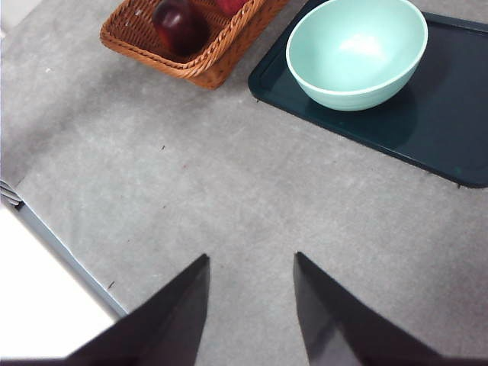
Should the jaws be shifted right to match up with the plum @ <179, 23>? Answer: no
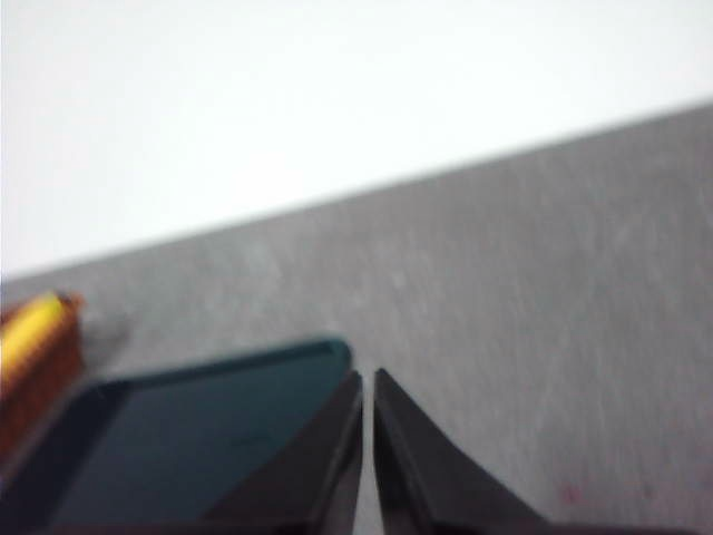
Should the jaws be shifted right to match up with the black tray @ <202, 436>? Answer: no
